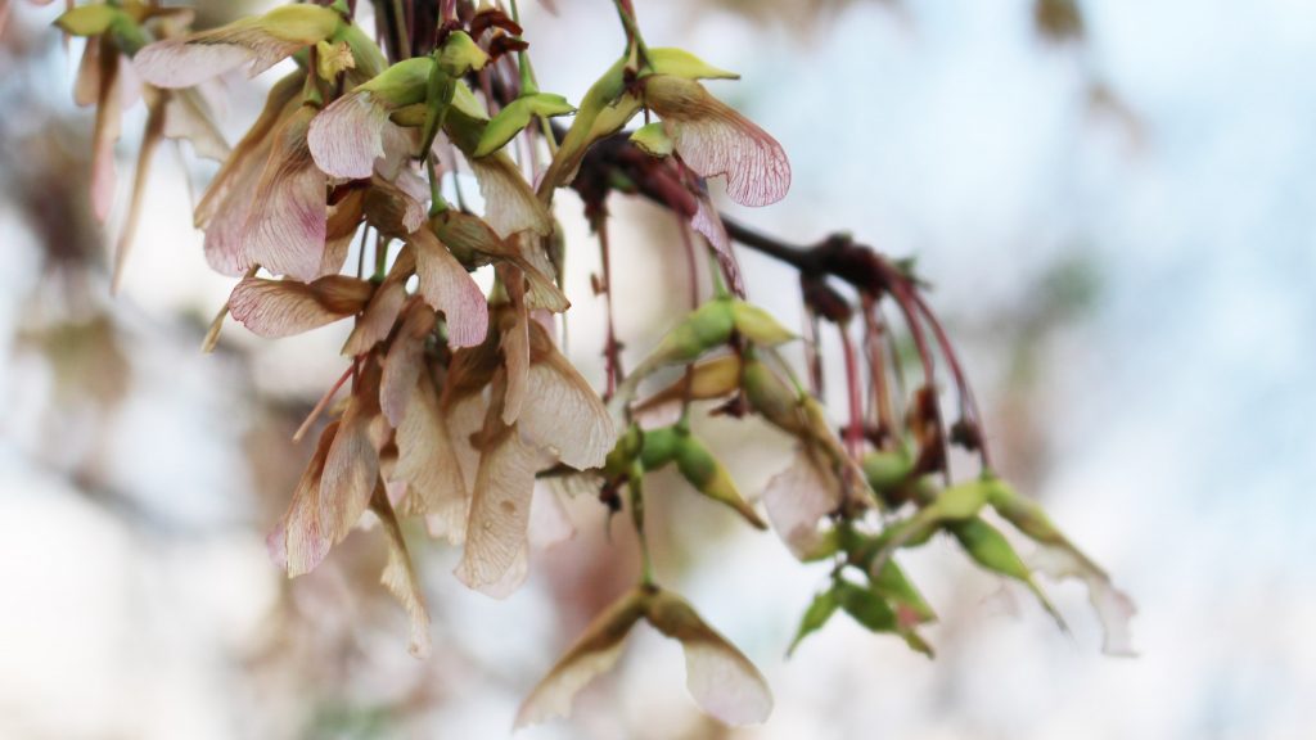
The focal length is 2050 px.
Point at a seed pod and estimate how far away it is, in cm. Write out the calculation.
Pixel: (999, 558)
Opposite edges: (960, 522), (1063, 619)
Size in pixels = √((1063 − 960)² + (619 − 522)²) = 141 px
True size ≈ 1.7 cm
Depth = focal length × true size ÷ size in pixels = 2050 × 1.7 ÷ 141 = 24.7 cm
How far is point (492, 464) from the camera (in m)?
0.19
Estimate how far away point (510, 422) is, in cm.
18.3
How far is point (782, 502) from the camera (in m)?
0.24
